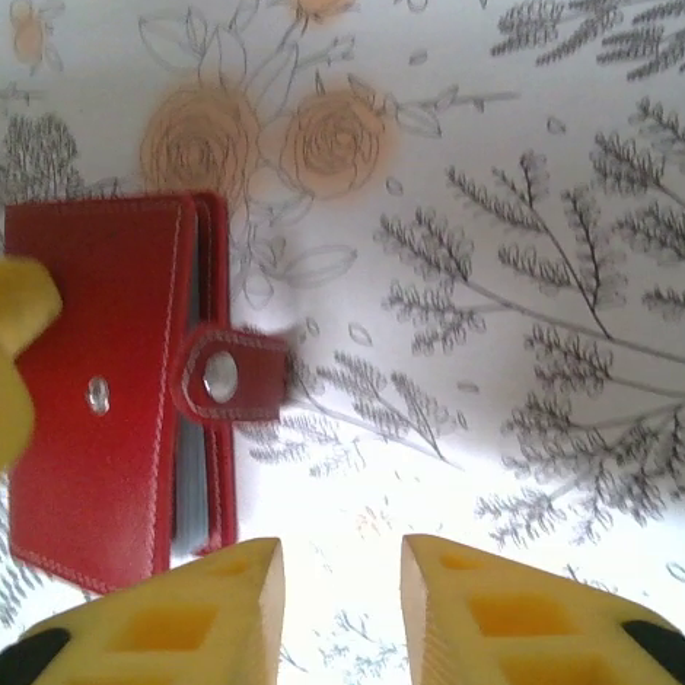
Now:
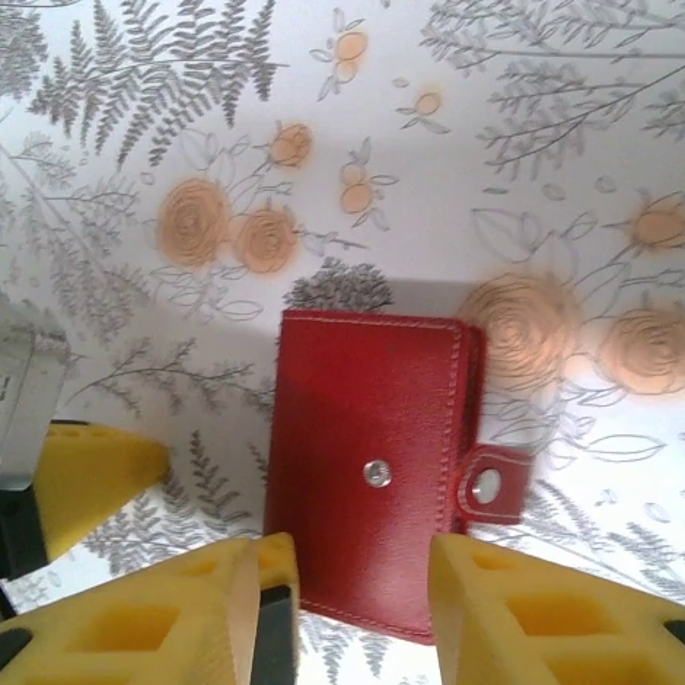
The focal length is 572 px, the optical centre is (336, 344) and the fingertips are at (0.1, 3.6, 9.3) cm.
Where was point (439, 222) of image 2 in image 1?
[109, 45]
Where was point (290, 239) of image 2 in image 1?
out of view
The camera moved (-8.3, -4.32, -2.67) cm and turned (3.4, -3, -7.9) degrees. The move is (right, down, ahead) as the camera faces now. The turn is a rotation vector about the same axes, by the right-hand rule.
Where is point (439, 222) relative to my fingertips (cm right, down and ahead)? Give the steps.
In image 1: (109, 45)
Lens distortion: small
Without the rotation = (109, 45) rotated by (-3.4, 3, 7.9) degrees = (188, 67)
Disparity in x = 188 - 439 = -251 px
Pixels from centre = 188 - 336 = -148 px
Depth = (focal length · move right - pixels from centre · move ahead) / disparity = (572 · (-8.3) - (-148) · (-2.67)) / (-251) = (-4747.6 - 395.16) / (-251) = -5142.76 / (-251) = 20.5 cm
Right of the camera = (x - centre x) · depth / focal length = (439 - 336) · 20.5 / 572 = 3.7 cm
Down from the camera = (y - centre y) · depth / focal length = (222 - 344) · 20.5 / 572 = -4.4 cm
From the fingertips = (right, down, depth) - fingertips = (3.7, -4.4, 20.5) - (0.1, 3.6, 9.3) = (3.6, -8.0, 11.2) cm
Would closing now pinch that exact spot? no
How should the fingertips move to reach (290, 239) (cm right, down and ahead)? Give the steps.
In image 1: out of view, so can't triangulate
Depth by eye ≈ 23.0 cm
Right of the camera = (x - centre x) · depth / focal length = (290 - 336) · 23.0 / 572 = -1.8 cm
Down from the camera = (y - centre y) · depth / focal length = (239 - 344) · 23.0 / 572 = -4.2 cm
From the fingertips = (right, down, depth) - fingertips = (-1.8, -4.2, 23.0) - (0.1, 3.6, 9.3) = (-1.9, -7.8, 13.7) cm
Would closing now pinch that exact spot? no
